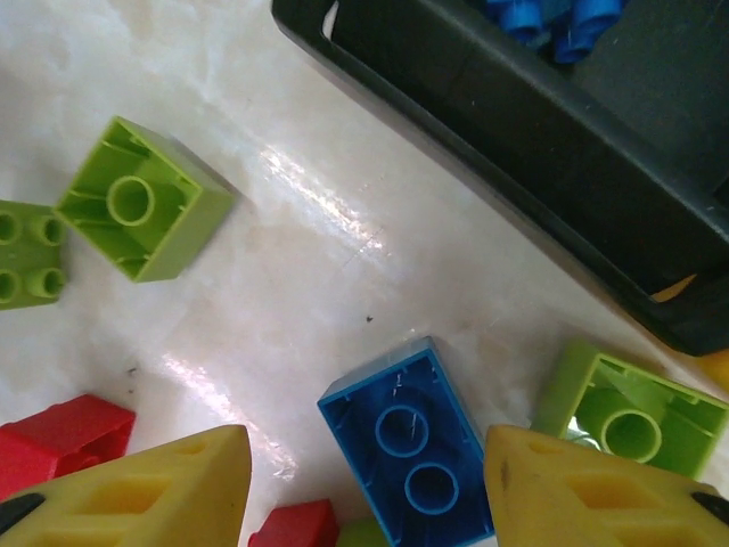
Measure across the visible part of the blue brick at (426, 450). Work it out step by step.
Real size ≈ 3.2 cm
Endpoints: (359, 484), (475, 426)
Size in pixels = √((475 - 359)² + (484 - 426)²) = 130 px
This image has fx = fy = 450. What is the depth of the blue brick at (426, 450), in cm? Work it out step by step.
Depth = focal length · real size / size in pixels = 450 · 3.2 / 130 = 11.1 cm
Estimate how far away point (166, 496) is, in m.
0.063
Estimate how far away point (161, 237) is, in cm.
12.8
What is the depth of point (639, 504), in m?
0.066
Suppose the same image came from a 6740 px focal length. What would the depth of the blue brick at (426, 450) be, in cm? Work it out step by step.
Depth = focal length · real size / size in pixels = 6740 · 3.2 / 130 = 165.9 cm
